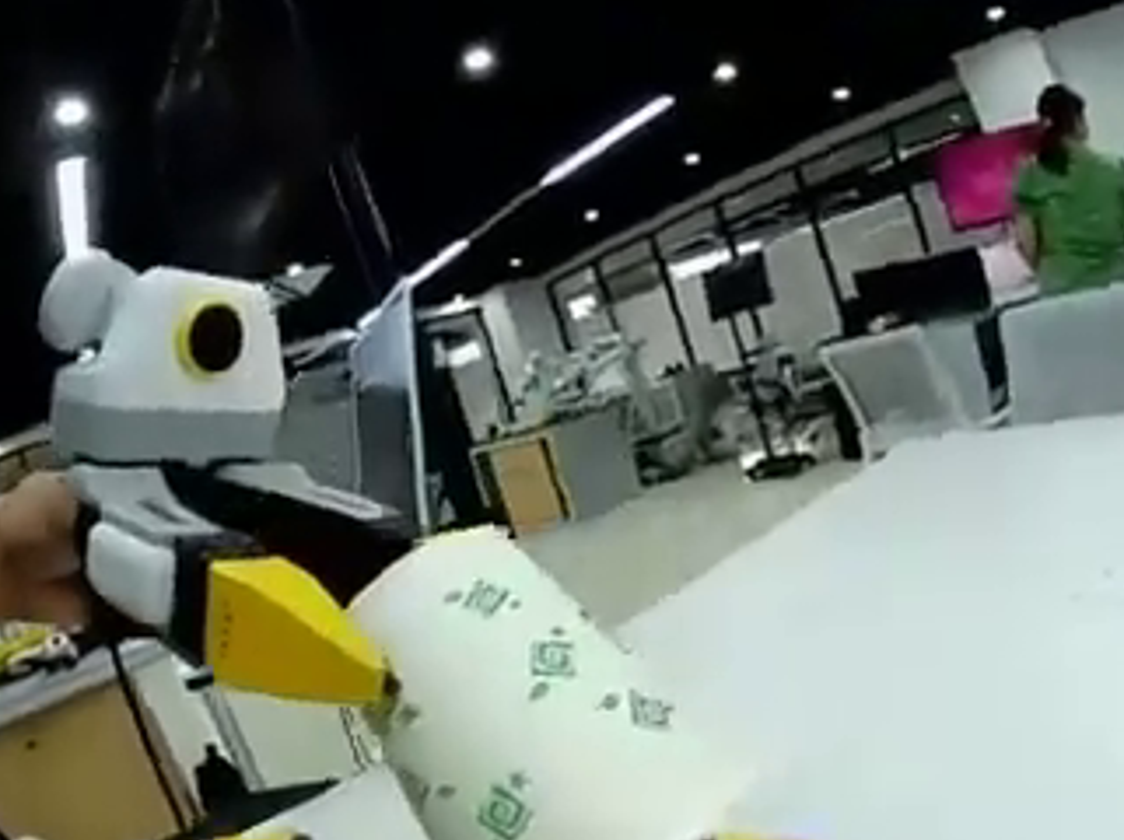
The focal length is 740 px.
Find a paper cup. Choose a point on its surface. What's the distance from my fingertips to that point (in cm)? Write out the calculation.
Where the fingertips would meet: pixel (557, 791), depth ≈ 12.8 cm
Paper cup: pixel (558, 778), depth ≈ 13.0 cm
Forward = object depth - fingertip depth = 13.0 - 12.8 = 0.2 cm
Right of the fingertips ≈ 0.0 cm
Down from the fingertips ≈ -0.2 cm
Distance = √(forward² + right² + down²) = √(0.2² + 0.0² + (-0.2)²) = 0.3 cm
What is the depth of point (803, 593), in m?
0.687
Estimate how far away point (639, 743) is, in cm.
13.2
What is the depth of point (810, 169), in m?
4.986
